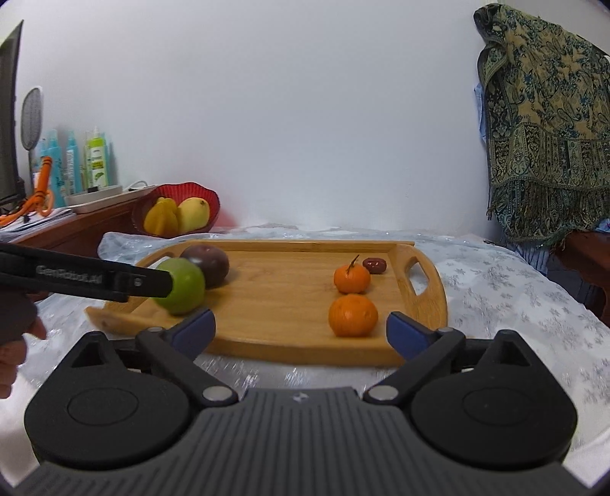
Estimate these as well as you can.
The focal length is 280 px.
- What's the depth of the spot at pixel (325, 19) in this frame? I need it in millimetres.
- 570 mm
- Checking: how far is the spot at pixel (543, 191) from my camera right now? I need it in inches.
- 19.2 in
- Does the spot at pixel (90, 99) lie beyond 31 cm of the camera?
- yes
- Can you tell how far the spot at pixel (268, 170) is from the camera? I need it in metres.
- 0.719 m
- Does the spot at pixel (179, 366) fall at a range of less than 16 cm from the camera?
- yes
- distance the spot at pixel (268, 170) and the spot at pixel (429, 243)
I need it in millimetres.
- 436 mm
